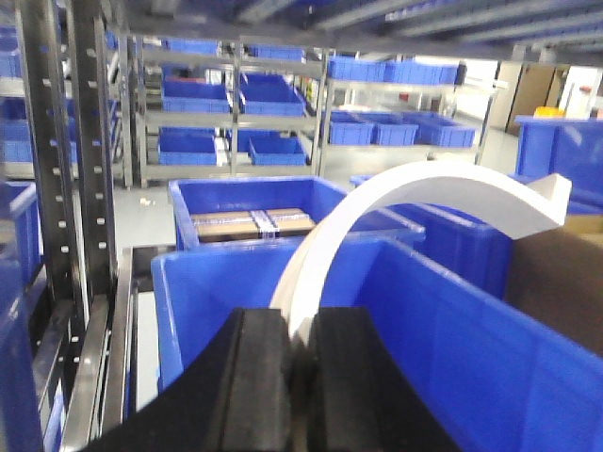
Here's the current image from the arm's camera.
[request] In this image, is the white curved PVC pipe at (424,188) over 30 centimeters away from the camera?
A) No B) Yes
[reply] A) No
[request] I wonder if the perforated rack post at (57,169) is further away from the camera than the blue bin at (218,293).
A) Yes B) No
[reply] A) Yes
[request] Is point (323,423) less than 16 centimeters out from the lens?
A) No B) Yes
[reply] B) Yes
